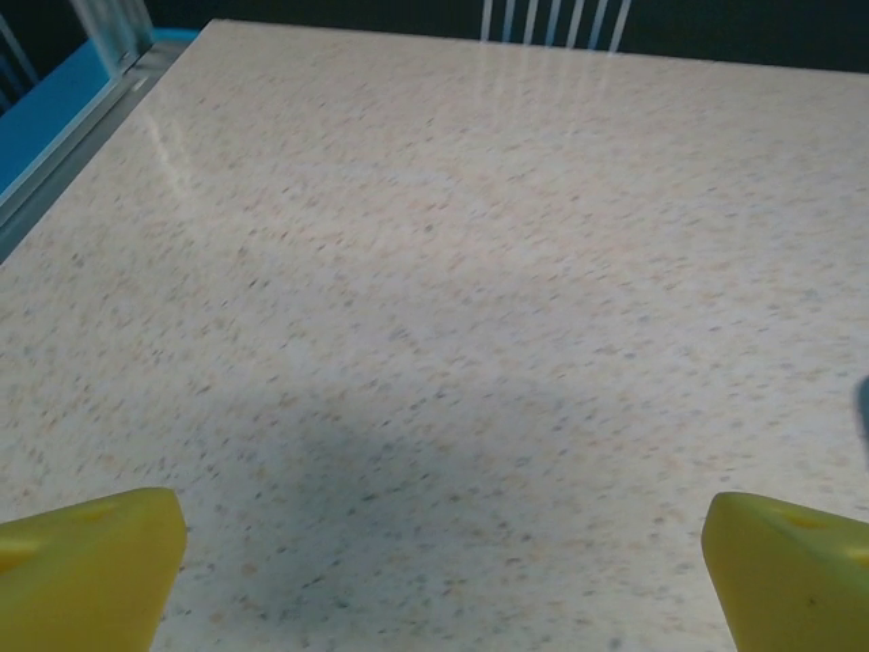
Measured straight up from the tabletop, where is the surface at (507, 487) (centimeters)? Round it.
about 0cm
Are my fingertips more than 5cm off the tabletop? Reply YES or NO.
YES
